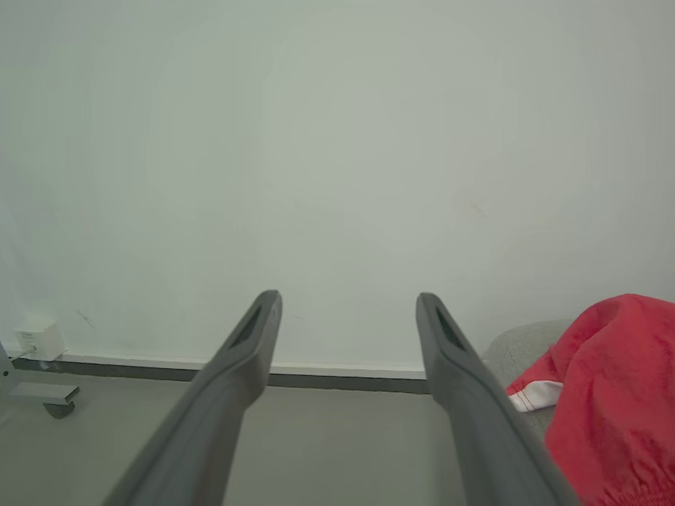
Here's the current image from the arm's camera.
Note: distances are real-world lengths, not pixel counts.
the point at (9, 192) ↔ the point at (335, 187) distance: 0.729 m
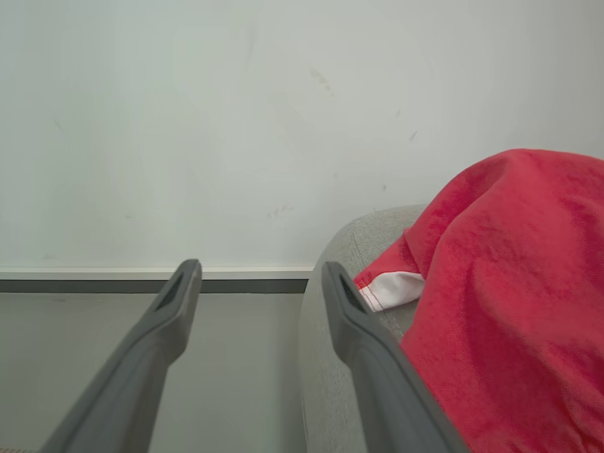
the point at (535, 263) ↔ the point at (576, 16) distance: 0.531 m
